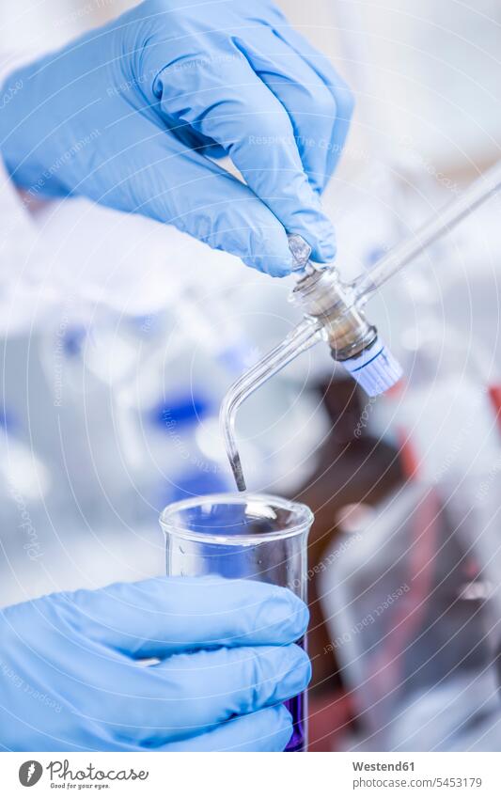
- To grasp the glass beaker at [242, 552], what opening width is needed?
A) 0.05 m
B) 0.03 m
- A) 0.05 m
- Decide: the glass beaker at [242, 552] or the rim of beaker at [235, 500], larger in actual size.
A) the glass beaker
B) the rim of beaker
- A) the glass beaker
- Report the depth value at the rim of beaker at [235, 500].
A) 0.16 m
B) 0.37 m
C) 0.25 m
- B) 0.37 m
